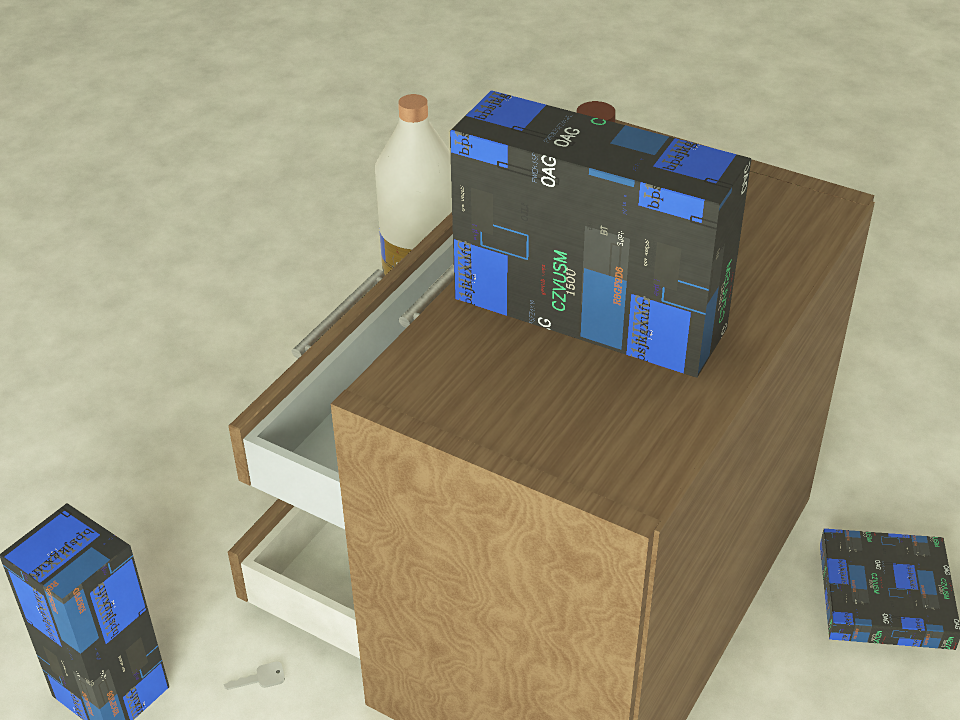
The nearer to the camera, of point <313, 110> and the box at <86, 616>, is the box at <86, 616>.
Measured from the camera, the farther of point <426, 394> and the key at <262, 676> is the key at <262, 676>.
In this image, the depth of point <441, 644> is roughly 107.6 centimetres.
